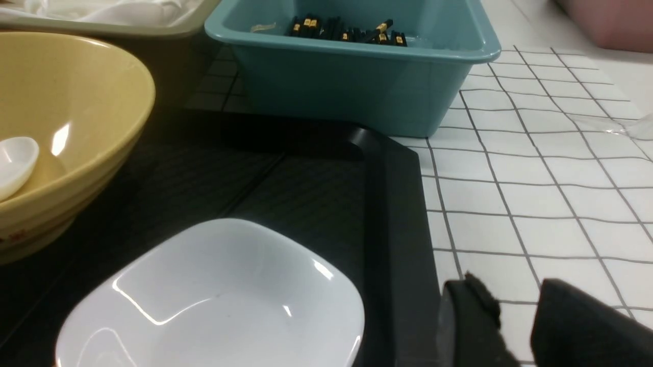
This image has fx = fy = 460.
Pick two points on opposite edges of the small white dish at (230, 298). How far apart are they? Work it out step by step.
Real span ≈ 13.2 cm
Opposite edges: (91, 292), (357, 292)
Span in pixels = 357 − 91 = 266 px
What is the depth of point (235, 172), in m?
0.362
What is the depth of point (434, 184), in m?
0.371
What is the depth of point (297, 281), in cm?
25.2
